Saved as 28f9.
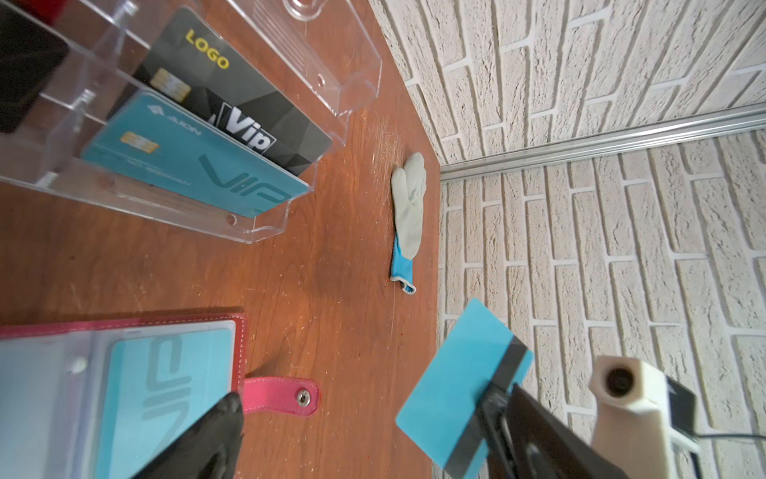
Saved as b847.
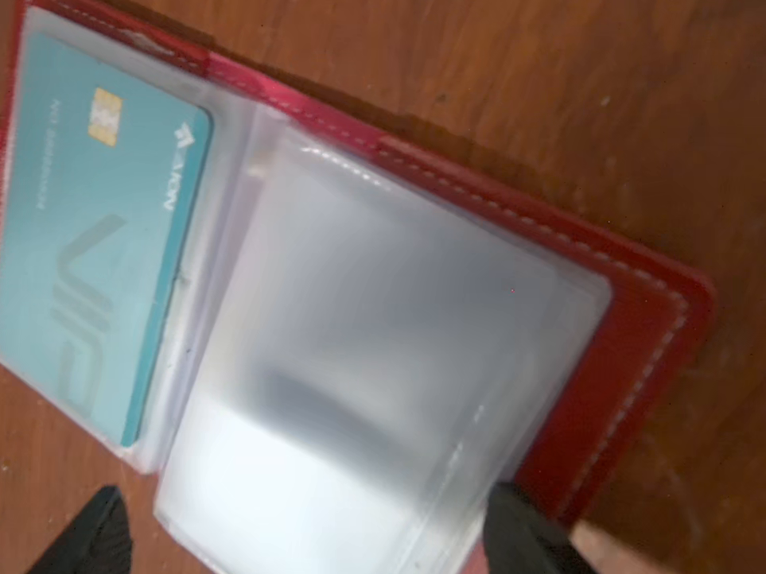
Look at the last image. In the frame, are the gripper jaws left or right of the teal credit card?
right

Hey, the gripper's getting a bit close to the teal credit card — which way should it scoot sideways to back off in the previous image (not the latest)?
right

